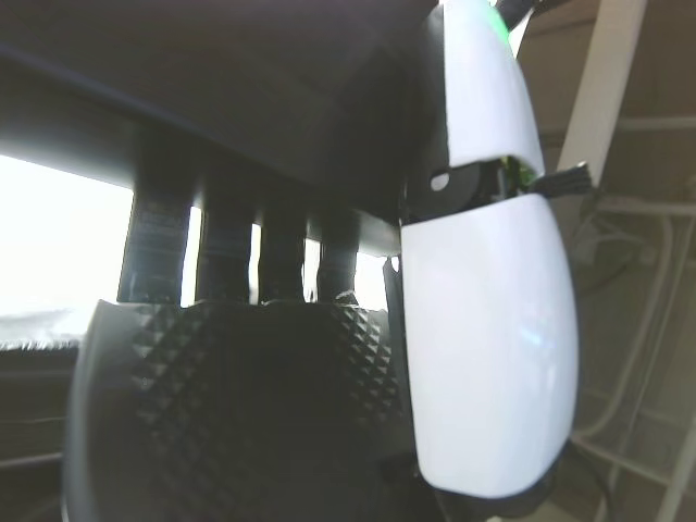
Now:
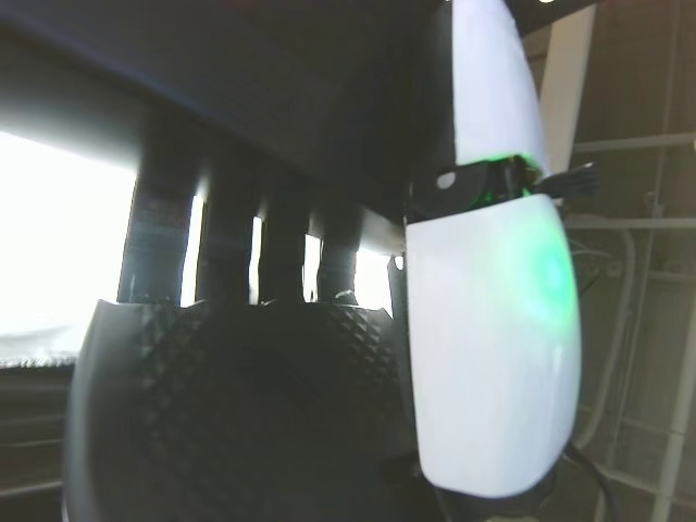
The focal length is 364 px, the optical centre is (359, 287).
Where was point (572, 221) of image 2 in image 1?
[607, 204]
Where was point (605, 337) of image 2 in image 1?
[630, 326]
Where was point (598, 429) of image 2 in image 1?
[614, 417]
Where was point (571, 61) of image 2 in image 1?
[622, 24]
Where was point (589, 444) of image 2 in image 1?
[601, 432]
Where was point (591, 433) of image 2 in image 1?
[605, 421]
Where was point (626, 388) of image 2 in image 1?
[648, 379]
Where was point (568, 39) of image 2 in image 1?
out of view
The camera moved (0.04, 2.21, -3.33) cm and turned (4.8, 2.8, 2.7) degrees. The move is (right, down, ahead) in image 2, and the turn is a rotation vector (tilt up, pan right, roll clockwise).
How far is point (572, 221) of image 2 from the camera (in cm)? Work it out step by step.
In image 1: (607, 204)
Lens distortion: small
Corrected for the turn = (607, 204) rotated by (-4.8, -2.8, -2.7) degrees = (575, 227)
Disparity in y = 227 − 221 = 6 px, too small to triangulate
Depth by eye ≈ 193.6 cm
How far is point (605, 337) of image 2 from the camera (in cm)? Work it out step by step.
In image 1: (630, 326)
Lens distortion: small
Corrected for the turn = (630, 326) rotated by (-4.8, -2.8, -2.7) degrees = (608, 343)
Disparity in y = 343 − 337 = 6 px, too small to triangulate
Depth by eye ≈ 194.4 cm
